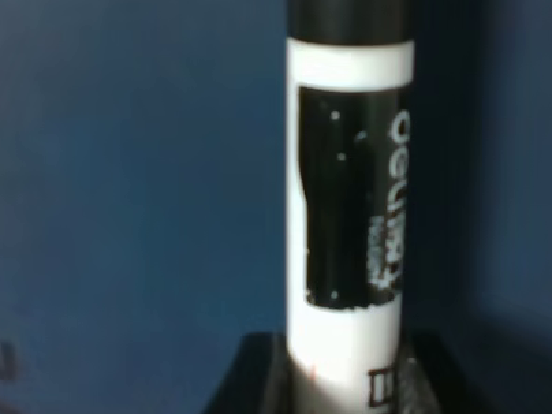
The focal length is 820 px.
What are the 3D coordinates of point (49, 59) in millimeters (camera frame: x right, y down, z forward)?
(-36, -23, 132)

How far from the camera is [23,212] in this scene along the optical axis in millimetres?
143

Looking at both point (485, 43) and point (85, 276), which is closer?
point (485, 43)

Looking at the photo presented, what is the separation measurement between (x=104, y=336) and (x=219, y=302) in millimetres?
23

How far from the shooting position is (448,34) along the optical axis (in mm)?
112

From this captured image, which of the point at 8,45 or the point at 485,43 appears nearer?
the point at 485,43

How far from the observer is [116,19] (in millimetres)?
127

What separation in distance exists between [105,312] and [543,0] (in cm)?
8.8

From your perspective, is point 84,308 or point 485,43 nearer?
point 485,43

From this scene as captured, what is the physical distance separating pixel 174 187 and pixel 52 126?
2.2 cm

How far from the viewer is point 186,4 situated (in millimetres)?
124

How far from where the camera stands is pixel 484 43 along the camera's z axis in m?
0.112

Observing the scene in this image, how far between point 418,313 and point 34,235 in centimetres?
6.7

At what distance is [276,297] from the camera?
13.7 cm

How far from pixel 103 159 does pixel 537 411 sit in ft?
0.264

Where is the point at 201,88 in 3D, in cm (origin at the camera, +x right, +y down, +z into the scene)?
(-1.2, -1.8, 12.8)

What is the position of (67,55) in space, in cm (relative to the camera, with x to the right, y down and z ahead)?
(-3.3, -2.4, 13.1)

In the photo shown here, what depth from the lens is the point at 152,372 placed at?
14.9 cm

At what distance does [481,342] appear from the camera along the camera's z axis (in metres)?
0.128

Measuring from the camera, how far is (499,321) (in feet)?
0.413

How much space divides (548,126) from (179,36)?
5.6 centimetres
